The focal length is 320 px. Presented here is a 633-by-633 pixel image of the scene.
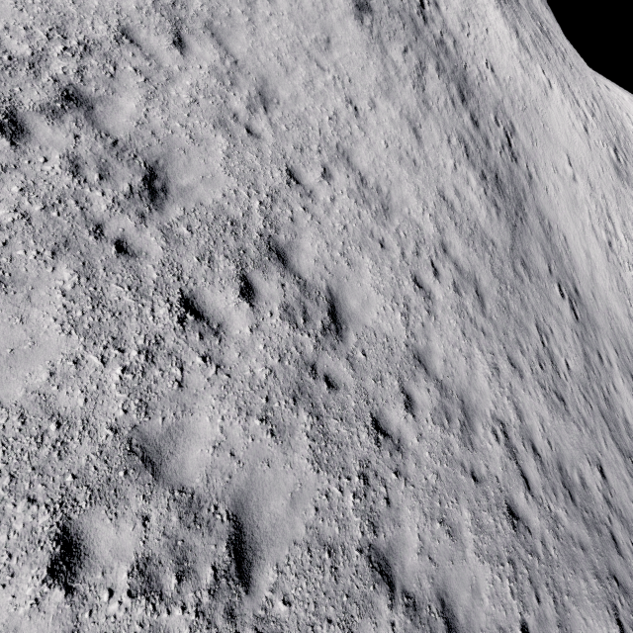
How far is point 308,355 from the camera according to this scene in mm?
5906

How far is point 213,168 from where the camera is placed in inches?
248

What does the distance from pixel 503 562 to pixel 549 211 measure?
16.0m

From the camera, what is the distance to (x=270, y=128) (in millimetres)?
7516

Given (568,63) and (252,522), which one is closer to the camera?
(252,522)

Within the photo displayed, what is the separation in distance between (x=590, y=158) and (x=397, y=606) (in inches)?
1206

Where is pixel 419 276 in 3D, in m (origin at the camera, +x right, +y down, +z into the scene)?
(2.82, -1.09, 8.63)

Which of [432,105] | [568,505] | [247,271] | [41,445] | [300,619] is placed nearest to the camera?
[41,445]

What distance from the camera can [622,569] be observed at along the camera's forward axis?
8.62 meters

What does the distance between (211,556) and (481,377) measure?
7.43 m

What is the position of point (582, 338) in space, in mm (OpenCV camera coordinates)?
(10980, 920, 13086)

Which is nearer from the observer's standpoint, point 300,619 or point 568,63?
point 300,619

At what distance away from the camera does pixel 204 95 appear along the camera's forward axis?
22.2ft

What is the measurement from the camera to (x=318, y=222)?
731cm

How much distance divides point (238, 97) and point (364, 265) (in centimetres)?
484

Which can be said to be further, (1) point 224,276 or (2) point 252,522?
(1) point 224,276

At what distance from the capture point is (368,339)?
6.88 meters

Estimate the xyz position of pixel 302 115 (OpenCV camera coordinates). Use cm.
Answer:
(-38, -527, 828)

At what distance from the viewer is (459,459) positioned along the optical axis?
6.95 meters

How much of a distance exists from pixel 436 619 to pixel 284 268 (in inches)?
263

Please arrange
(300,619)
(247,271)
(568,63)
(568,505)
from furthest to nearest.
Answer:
(568,63), (568,505), (247,271), (300,619)

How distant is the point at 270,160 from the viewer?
282 inches

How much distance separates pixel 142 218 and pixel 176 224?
0.51 m
